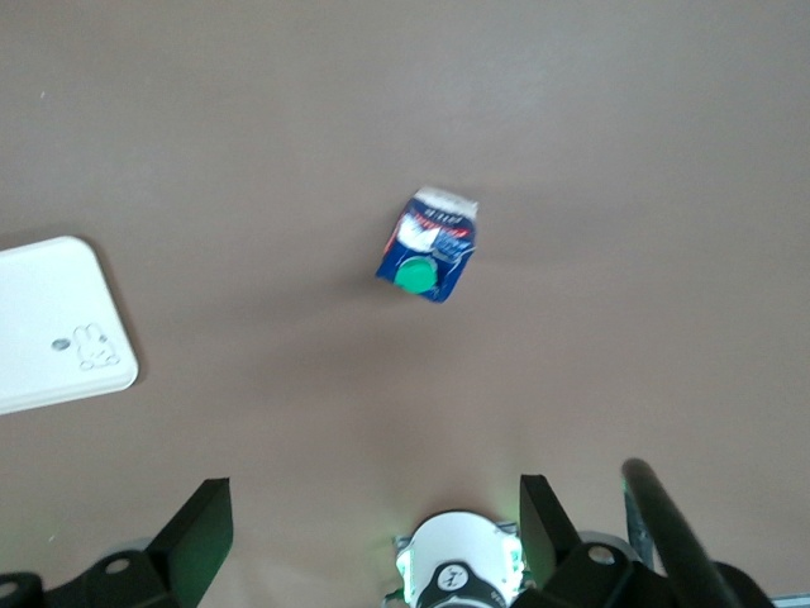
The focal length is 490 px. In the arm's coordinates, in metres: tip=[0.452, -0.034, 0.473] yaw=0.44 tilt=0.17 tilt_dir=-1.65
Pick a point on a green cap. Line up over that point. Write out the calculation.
Green cap: at (418, 275)
Going straight down, the gripper lands at: (419, 288)
Offset right in the picture ≈ -0.001 m
Offset up in the picture ≈ 0.013 m
Picture right, in the arm's axes = (cos(yaw), sin(yaw)) = (cos(0.44), sin(0.44)) = (0.905, 0.426)
Picture up, in the arm's axes = (-sin(yaw), cos(yaw)) = (-0.426, 0.905)
Move = offset right × picture right + offset up × picture up = -0.001 × (0.905, 0.426) + 0.013 × (-0.426, 0.905) = (-0.006, 0.011) m
Target = tip + move = (0.452, -0.034) + (-0.006, 0.011) = (0.446, -0.023) m
Length of the move = √((-0.006)² + 0.011²) = 0.013 m
Lined up before moving (within 0.02 m)? 0.013 < 0.02, so yes
